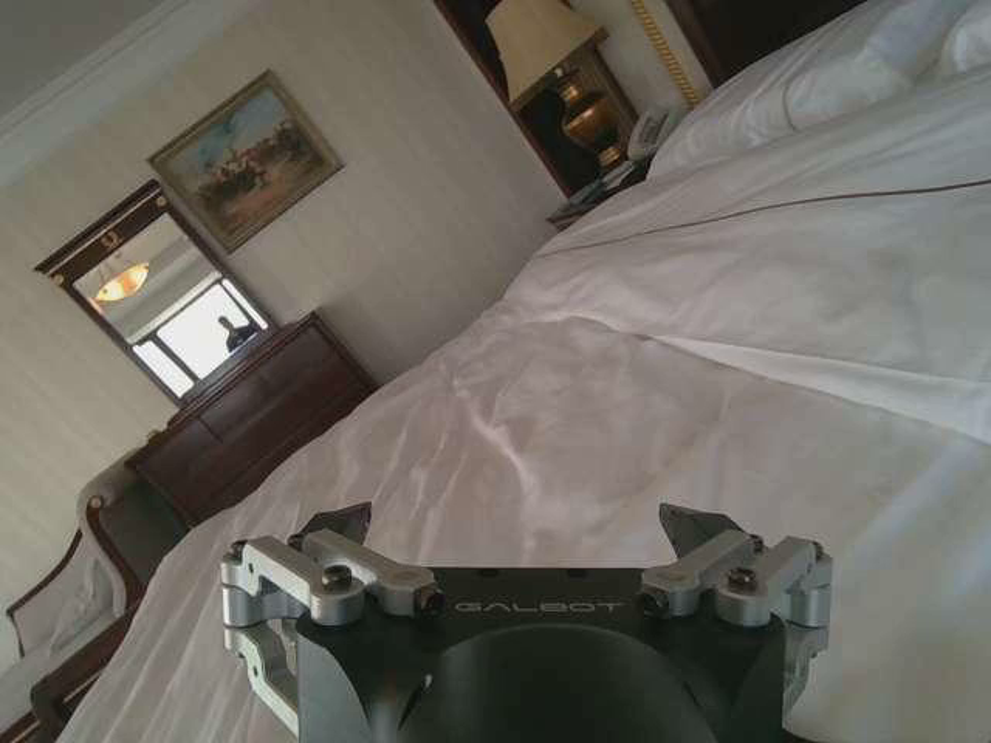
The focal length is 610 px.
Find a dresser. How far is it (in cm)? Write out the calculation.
Position in the image: (287, 386)
Opposite edges: (162, 493), (339, 343)
Apparent span = sqrt((339 - 162)^2 + (493 - 343)^2) = 232 px
Physical span ≈ 112.4 cm
Depth = focal length * physical span / apparent span = 610 * 112.4 / 232 = 295.5 cm
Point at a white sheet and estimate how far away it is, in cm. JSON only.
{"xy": [776, 367], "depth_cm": 51.1}
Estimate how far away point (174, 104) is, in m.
3.110
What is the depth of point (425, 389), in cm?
135.8
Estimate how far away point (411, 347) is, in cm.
357.6
